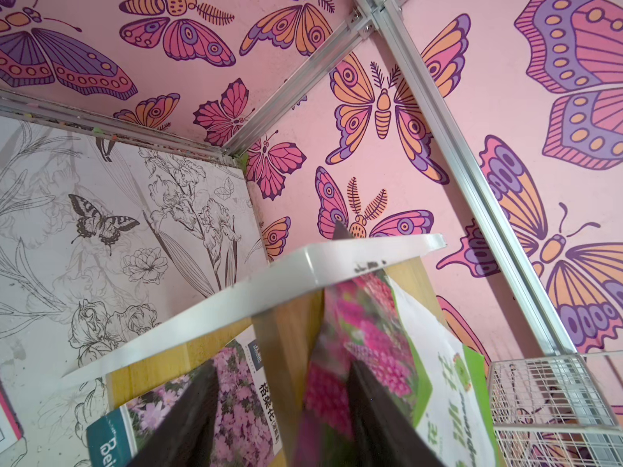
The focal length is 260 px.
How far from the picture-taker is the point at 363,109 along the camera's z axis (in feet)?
1.598

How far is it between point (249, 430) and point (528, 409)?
372 mm

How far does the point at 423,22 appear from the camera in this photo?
428 mm

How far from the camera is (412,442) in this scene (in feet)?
0.213

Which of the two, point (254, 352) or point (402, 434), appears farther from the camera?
point (254, 352)

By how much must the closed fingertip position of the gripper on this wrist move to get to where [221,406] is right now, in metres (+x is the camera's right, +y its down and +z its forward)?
(-0.069, 0.091, 0.127)

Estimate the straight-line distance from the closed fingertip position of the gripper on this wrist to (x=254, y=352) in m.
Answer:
0.189

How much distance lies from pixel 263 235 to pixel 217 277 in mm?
190

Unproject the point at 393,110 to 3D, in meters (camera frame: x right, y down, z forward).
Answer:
(0.135, -0.195, 0.459)

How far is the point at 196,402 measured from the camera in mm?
72

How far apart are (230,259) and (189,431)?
45.3cm

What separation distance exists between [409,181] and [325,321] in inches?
15.68

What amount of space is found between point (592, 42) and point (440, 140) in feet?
0.572

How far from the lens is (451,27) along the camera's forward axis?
41.0cm

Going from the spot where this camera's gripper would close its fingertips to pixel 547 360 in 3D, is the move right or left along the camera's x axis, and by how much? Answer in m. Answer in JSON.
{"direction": "right", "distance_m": 0.276}

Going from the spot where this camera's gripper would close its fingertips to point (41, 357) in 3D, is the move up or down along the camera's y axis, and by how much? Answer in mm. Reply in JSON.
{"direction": "down", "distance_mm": 75}

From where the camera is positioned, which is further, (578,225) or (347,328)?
(578,225)

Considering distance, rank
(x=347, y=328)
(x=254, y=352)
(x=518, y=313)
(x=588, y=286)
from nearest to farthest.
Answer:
(x=347, y=328)
(x=254, y=352)
(x=588, y=286)
(x=518, y=313)

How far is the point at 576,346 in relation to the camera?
1.176ft

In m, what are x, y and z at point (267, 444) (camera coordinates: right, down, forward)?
(-0.043, 0.183, 0.244)

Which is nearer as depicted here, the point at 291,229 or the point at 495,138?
the point at 495,138

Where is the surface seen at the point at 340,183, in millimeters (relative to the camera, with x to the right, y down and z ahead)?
(52, -92, 518)

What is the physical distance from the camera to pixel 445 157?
0.388m

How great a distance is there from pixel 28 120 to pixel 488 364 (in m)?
0.709

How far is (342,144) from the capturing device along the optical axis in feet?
1.680

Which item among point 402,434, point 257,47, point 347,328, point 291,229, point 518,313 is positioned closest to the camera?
point 402,434

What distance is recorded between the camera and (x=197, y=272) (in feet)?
1.423
